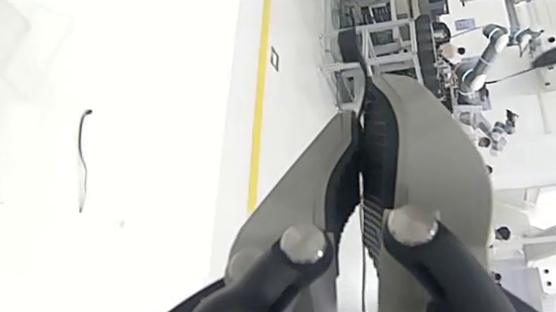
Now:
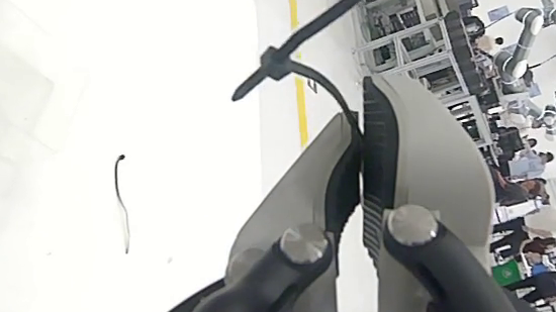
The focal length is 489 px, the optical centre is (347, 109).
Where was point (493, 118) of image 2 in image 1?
hidden
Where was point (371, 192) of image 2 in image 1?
on the gripper
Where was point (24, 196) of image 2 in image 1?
out of view
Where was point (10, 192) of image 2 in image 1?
out of view
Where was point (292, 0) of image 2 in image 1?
out of view
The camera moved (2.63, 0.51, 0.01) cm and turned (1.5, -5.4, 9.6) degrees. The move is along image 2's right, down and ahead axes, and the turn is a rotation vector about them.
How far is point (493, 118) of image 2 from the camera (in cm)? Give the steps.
Same point in image 1: hidden, so can't triangulate
Estimated depth ≈ 485.3 cm
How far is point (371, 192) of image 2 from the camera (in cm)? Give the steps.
Same point in image 1: it moves with the camera, so can't triangulate
Estimated depth ≈ 11.2 cm
